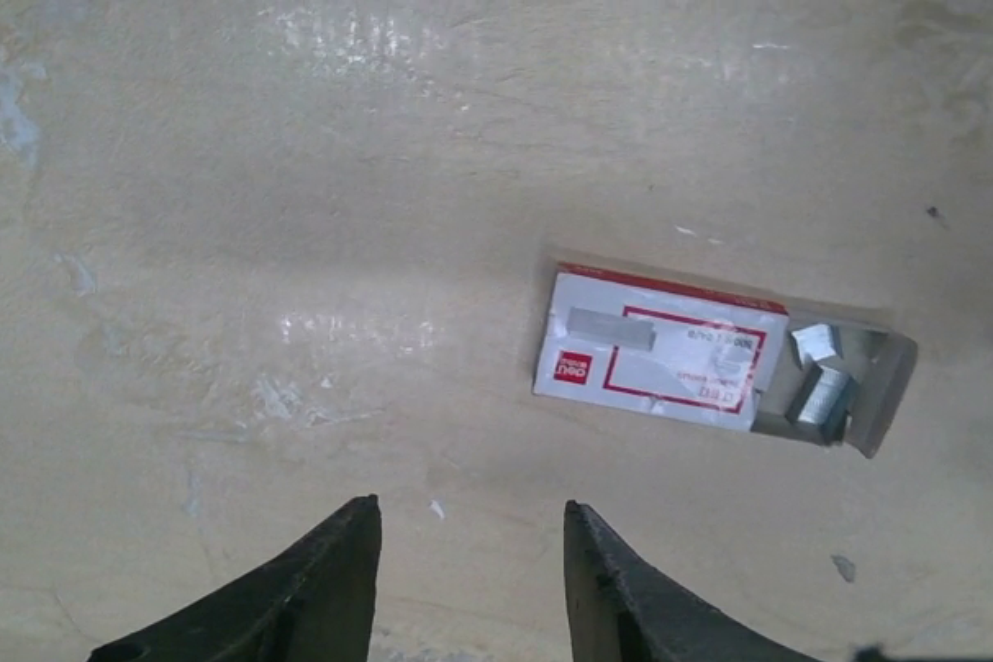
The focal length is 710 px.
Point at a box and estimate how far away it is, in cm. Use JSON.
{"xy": [669, 344], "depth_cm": 20.6}
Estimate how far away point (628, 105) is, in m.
0.19
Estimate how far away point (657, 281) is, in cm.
20.8
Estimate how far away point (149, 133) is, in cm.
19.9
